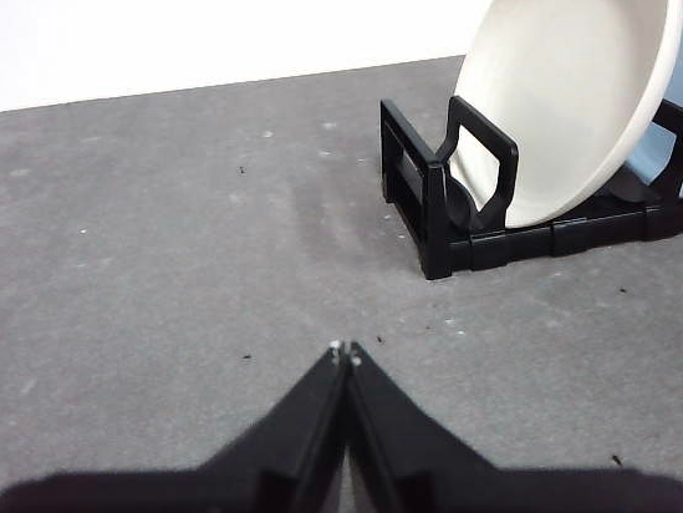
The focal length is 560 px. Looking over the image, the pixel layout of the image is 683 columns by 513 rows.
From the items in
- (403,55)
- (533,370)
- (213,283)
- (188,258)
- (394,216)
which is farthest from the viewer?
(403,55)

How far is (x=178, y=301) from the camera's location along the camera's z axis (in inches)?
13.76

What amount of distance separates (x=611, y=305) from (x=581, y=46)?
0.552 feet

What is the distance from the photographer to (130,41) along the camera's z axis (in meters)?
0.70

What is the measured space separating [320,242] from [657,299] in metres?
0.21

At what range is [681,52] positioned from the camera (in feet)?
1.38

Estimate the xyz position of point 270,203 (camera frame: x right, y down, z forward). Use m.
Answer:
(-0.057, -0.042, 0.450)

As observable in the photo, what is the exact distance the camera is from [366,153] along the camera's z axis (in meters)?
0.52

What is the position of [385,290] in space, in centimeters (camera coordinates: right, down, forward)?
(2.7, 2.1, 34.5)

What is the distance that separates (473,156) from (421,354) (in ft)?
0.62

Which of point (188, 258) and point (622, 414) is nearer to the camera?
point (622, 414)

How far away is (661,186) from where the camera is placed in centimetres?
36.6

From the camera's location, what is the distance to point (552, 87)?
38.1cm

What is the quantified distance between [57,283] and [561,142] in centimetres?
33.9

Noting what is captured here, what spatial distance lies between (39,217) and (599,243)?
0.42 metres

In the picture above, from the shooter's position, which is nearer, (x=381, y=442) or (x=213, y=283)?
(x=381, y=442)

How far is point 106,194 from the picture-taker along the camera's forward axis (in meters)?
0.48

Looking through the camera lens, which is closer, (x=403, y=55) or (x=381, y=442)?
(x=381, y=442)

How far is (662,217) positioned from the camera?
0.36 m

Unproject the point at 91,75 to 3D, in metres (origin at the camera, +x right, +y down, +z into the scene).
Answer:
(-0.313, -0.227, 0.710)

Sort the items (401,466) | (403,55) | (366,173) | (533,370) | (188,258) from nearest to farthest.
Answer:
(401,466), (533,370), (188,258), (366,173), (403,55)

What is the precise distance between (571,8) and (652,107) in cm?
13.5

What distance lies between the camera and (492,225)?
35.6cm
